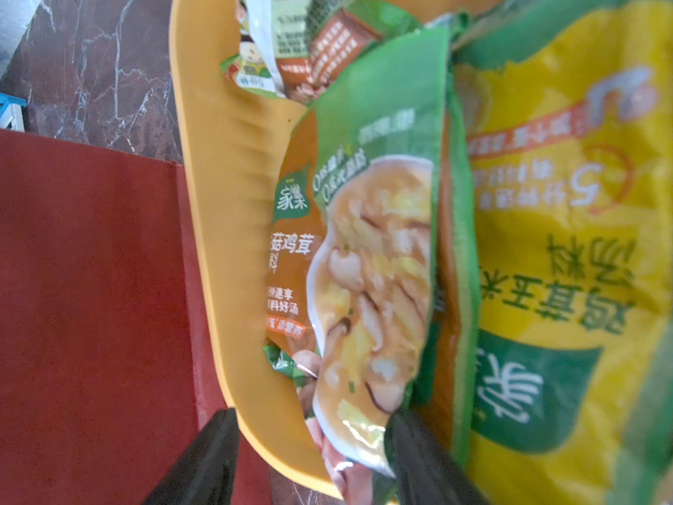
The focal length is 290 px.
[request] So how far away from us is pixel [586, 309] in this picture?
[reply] Somewhere near 7.3 cm.
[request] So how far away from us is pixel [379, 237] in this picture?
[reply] Somewhere near 9.8 cm.
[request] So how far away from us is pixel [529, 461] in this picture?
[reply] Somewhere near 7.2 cm.
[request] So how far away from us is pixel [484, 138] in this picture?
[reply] Somewhere near 9.2 cm.
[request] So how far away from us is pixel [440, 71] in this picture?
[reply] Somewhere near 8.1 cm.
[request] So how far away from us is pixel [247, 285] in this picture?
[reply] Somewhere near 16.3 cm.
